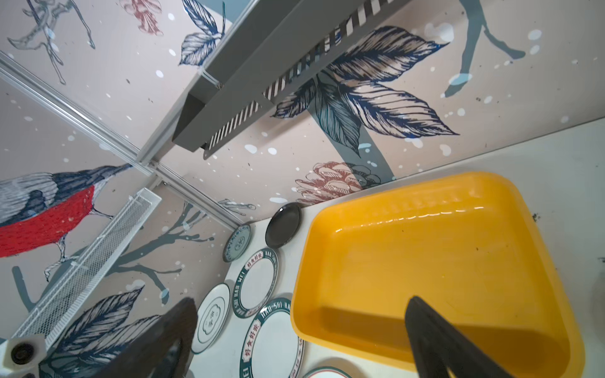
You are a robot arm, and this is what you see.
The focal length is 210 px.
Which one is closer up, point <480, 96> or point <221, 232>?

point <480, 96>

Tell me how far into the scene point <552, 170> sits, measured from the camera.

317 mm

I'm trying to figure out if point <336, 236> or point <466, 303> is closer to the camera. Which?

point <466, 303>

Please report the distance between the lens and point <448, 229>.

356 mm

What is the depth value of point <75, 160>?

581 mm

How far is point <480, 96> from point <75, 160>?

953 mm

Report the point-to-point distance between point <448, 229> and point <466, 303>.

107 mm

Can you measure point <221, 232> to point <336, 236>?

524 mm

